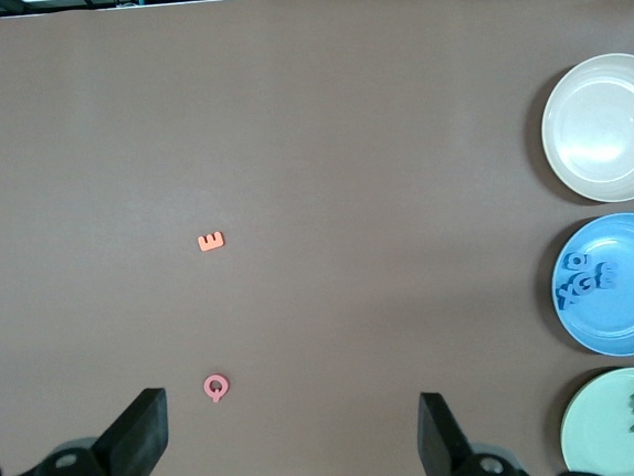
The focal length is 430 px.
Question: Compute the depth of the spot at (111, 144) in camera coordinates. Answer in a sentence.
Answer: The spot at (111, 144) sits 59.2 centimetres from the camera.

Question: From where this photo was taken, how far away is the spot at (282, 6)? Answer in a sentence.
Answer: Measured from the camera, the spot at (282, 6) is 59.2 centimetres away.

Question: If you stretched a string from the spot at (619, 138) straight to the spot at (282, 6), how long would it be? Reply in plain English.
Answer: Straight-line distance, the spot at (619, 138) to the spot at (282, 6): 50.1 centimetres.

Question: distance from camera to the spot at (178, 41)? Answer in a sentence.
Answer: The distance from the camera to the spot at (178, 41) is 59.1 centimetres.

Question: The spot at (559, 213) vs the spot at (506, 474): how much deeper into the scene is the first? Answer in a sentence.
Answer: The front-to-back separation from the spot at (506, 474) back to the spot at (559, 213) is 50.0 centimetres.

